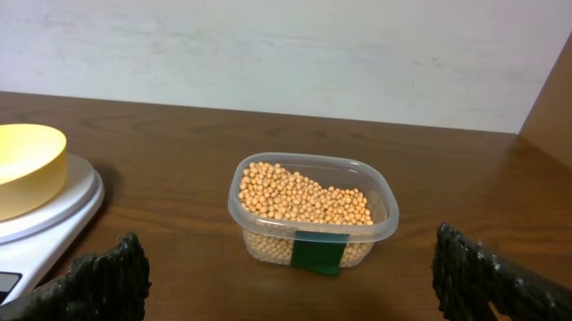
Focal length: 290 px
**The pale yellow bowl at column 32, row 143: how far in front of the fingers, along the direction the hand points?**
Around 21.4 centimeters

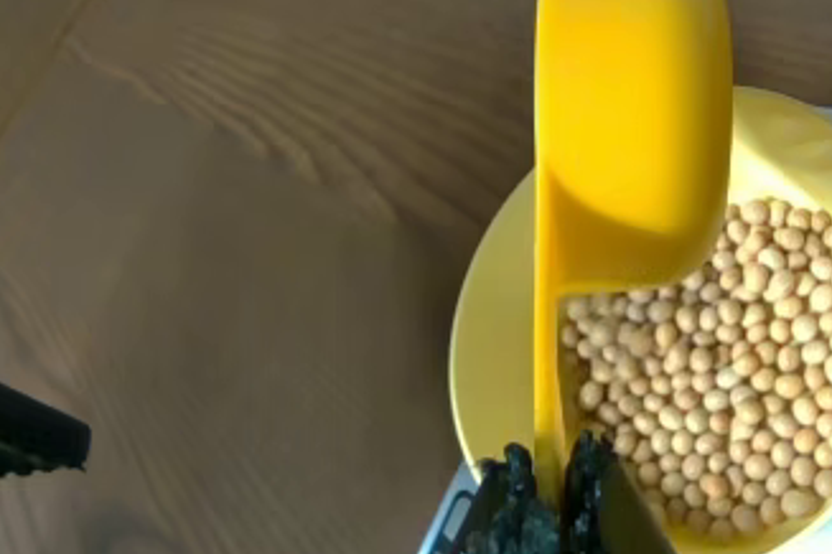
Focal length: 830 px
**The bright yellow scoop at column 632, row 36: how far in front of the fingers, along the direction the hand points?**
Around 4.2 centimeters

